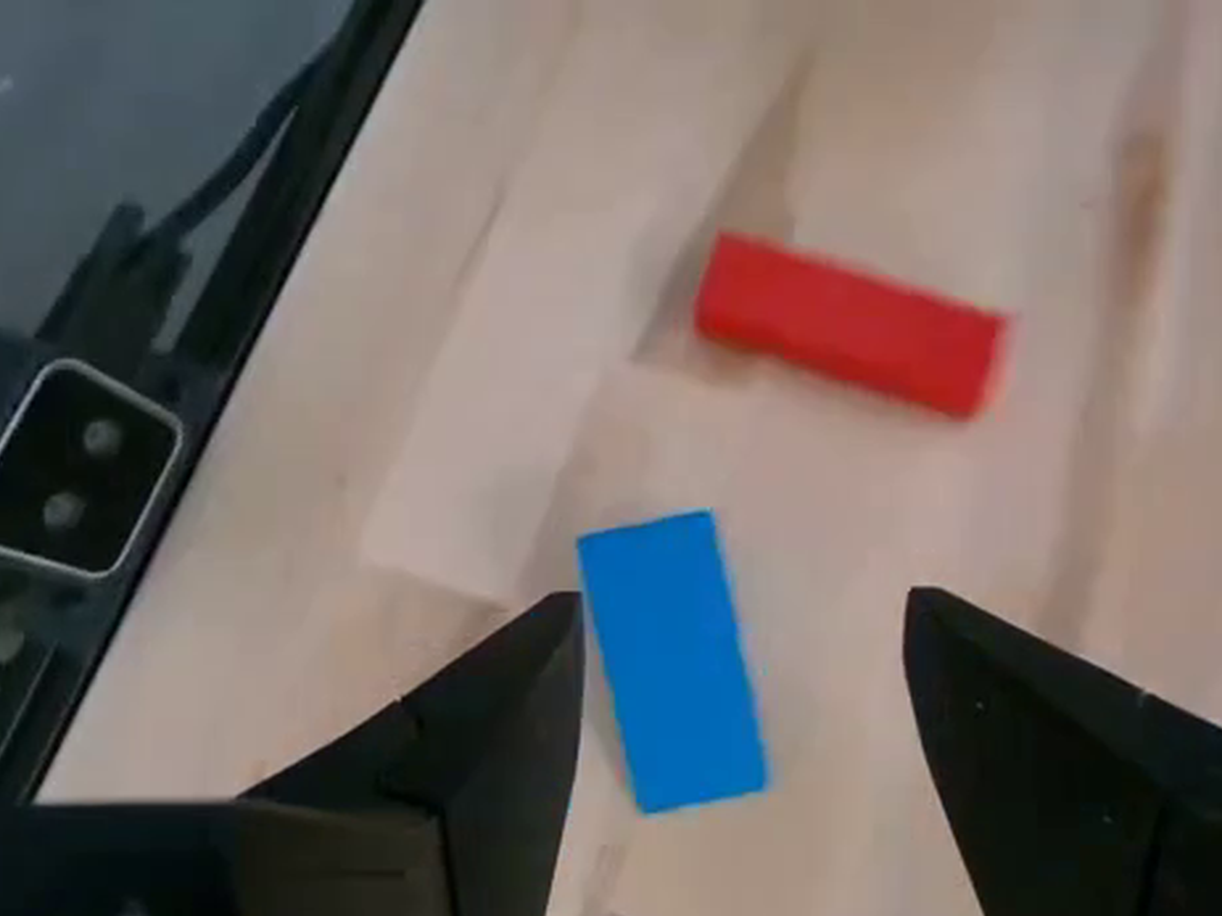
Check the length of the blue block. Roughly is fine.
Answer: 6 cm
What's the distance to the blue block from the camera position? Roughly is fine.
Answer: 19 cm
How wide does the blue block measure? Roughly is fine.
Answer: 3 cm
